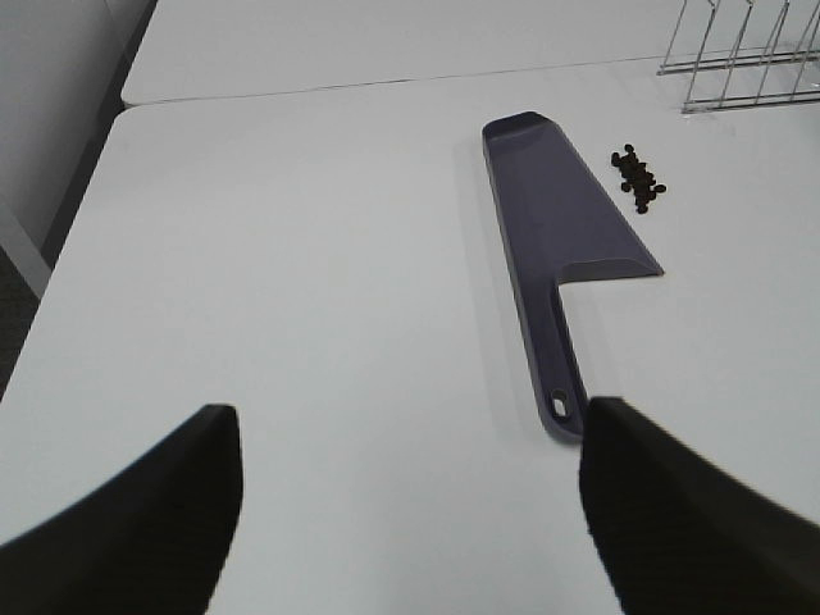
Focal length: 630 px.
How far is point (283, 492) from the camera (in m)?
0.373
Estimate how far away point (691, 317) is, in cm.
44.6
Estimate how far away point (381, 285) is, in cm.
47.4
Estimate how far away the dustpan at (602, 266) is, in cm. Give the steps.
Real size: about 11.1 cm
Endpoints: (513, 286), (653, 256)
Size in pixels = sqrt((653 - 513)^2 + (286 - 256)^2) = 143 px
Distance from the camera = focal length * real size / size in pixels = 630 * 11.1 / 143 = 48.9 cm
